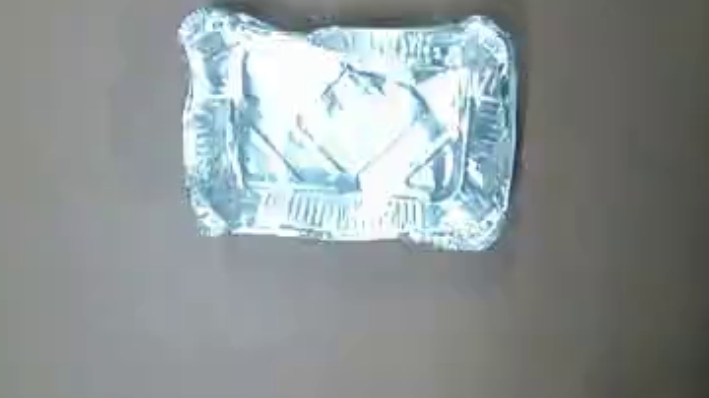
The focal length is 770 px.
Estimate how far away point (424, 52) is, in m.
0.524
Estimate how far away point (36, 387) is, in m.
0.624
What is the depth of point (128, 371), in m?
0.618
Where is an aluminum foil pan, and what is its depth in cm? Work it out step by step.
Location: (333, 134)
Endpoints: (183, 124), (515, 134)
Span in the image = √((515 - 183)² + (134 - 124)²) = 332 px
True span ≈ 23.2 cm
Depth = focal length · true span / span in the image = 770 · 23.2 / 332 = 53.8 cm
